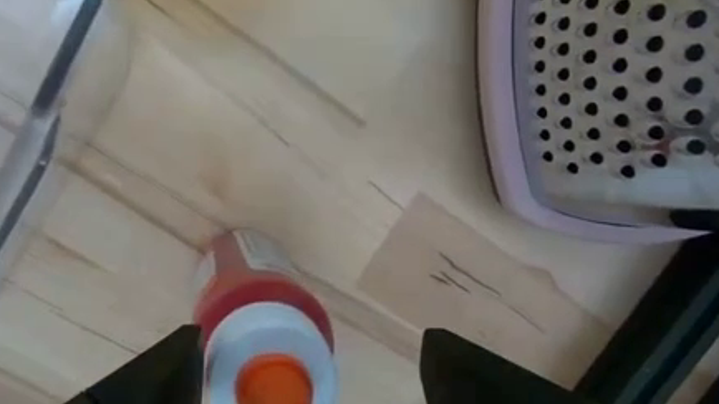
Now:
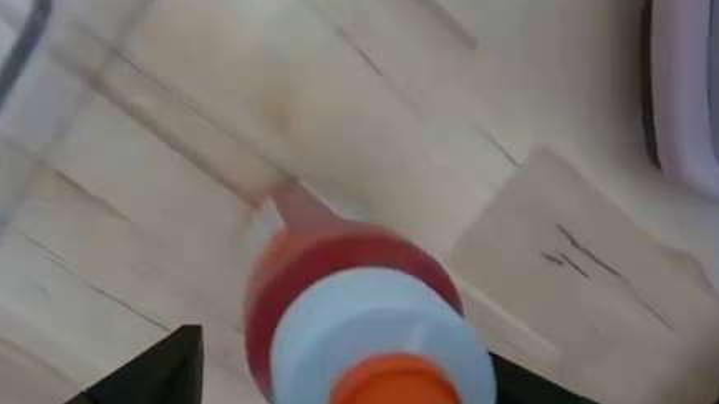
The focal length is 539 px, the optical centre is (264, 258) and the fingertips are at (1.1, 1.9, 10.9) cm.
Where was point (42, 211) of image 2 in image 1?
[36, 268]
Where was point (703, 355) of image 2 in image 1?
[566, 345]
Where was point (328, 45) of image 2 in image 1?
[253, 130]
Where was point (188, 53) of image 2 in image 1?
[143, 140]
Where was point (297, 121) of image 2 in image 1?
[231, 186]
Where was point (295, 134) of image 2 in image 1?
[231, 197]
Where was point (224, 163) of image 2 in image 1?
[176, 221]
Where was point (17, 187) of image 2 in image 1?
[17, 252]
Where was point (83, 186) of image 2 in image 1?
[68, 247]
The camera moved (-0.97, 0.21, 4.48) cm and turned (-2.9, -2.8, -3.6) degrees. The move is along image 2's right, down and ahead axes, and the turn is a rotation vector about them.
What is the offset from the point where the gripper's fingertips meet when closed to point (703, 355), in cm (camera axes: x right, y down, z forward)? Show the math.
Match in image 1: (566, 345)
Lens distortion: small
Corrected for the turn = (566, 345) rotated by (2.9, 2.8, 3.6) degrees = (594, 339)
Shift in x = 594 − 703 = -109 px
Pixels from centre = 594 − 264 = 330 px
Depth = (focal length × move right − pixels from centre × move ahead) / shift = (539 × (-0.97) − 330 × 4.48) / (-109) = (-522.83 − 1478.4) / (-109) = -2001.23 / (-109) = 18.4 cm
Right of the camera ≈ 15.2 cm
Down from the camera ≈ 3.3 cm
Offset = (right, down, depth) − fingertips = (15.2, 3.3, 18.4) − (1.1, 1.9, 10.9) = (14.1, 1.4, 7.5) cm
Between the fingers? no
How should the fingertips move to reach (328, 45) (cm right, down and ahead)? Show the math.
Match in image 1: (253, 130)
Lens distortion: small
Corrected for the turn = (253, 130) rotated by (2.9, 2.8, 3.6) degrees = (288, 101)
Shift in y = 101 − 45 = 56 px
Pixels from centre = 101 − 258 = -157 px
Depth = (focal length × move down − pixels from centre × move ahead) / shift = (539 × 0.21 − (-157) × 4.48) / 56 = (113.19 − (-703.36)) / 56 = 816.55 / 56 = 14.6 cm
Right of the camera = (x − centre x) × depth / focal length = (328 − 264) × 14.6 / 539 = 1.7 cm
Down from the camera = (y − centre y) × depth / focal length = (45 − 258) × 14.6 / 539 = -5.8 cm
Offset = (right, down, depth) − fingertips = (1.7, -5.8, 14.6) − (1.1, 1.9, 10.9) = (0.6, -7.7, 3.7) cm
Between the fingers? no
